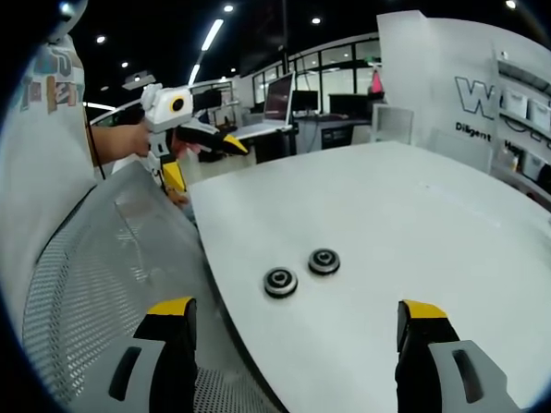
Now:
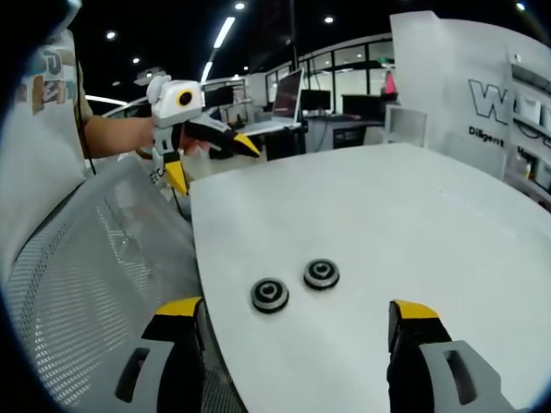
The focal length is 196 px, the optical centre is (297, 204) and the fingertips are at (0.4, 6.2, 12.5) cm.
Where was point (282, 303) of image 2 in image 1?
[292, 288]
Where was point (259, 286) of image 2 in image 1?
[271, 274]
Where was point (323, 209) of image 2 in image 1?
[320, 205]
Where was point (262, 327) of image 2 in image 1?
[276, 311]
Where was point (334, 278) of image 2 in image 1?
[335, 264]
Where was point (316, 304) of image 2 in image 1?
[322, 288]
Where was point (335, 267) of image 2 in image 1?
[336, 255]
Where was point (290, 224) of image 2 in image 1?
[291, 220]
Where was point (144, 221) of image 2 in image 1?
[153, 222]
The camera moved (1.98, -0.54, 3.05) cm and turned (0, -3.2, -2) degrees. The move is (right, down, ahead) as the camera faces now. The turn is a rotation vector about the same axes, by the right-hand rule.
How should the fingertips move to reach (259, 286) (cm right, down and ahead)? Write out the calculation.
Same point in image 1: (271, 274)
Lens distortion: small
Corrected for the turn = (271, 274) rotated by (0, 3.2, 2) degrees = (280, 273)
Shift in x = 280 - 259 = 21 px
Pixels from centre = 280 - 297 = -17 px
Depth = (focal length × move right - pixels from centre × move ahead) / shift = (196 × 1.98 - (-17) × 3.05) / 21 = (388.08 - (-51.85)) / 21 = 439.93 / 21 = 20.9 cm
Right of the camera ≈ -4.4 cm
Down from the camera ≈ 9.5 cm
From the fingertips = (right, down, depth) - fingertips = (-4.4, 9.5, 20.9) - (0.4, 6.2, 12.5) = (-4.8, 3.3, 8.4) cm
If I closed now, would that point be between the fingertips? no
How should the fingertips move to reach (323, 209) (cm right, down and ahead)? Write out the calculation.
Same point in image 1: (320, 205)
Lens distortion: small
Corrected for the turn = (320, 205) rotated by (0, 3.2, 2) degrees = (331, 206)
Shift in x = 331 - 323 = 8 px, too small to triangulate
Depth by eye ≈ 38.4 cm
Right of the camera = (x - centre x) × depth / focal length = (323 - 297) × 38.4 / 196 = 5.1 cm
Down from the camera = (y - centre y) × depth / focal length = (209 - 204) × 38.4 / 196 = 1.0 cm
From the fingertips = (right, down, depth) - fingertips = (5.1, 1.0, 38.4) - (0.4, 6.2, 12.5) = (4.7, -5.2, 25.9) cm
If I closed now, would that point be between the fingertips? no
